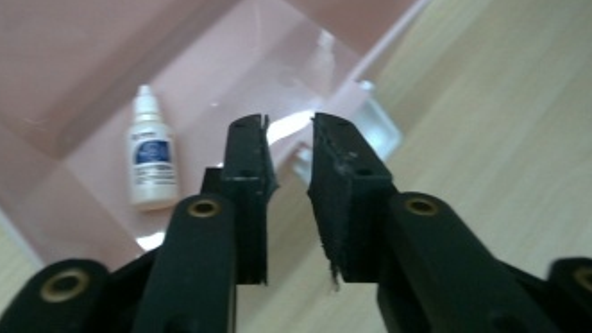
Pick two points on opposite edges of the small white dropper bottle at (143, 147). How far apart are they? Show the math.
Physical size ≈ 2.7 cm
Edges: (127, 148), (171, 146)
Size in the image = sqrt((171 - 127)^2 + (148 - 146)^2) = 44 px
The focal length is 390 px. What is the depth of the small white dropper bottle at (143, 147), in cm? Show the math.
Distance from the camera = focal length * physical size / size in the image = 390 * 2.7 / 44 = 23.9 cm
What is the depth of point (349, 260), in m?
0.080
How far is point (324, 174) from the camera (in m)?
0.093
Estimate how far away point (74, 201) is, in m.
0.230
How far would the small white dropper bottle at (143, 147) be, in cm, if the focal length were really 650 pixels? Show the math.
Distance from the camera = focal length * physical size / size in the image = 650 * 2.7 / 44 = 39.9 cm
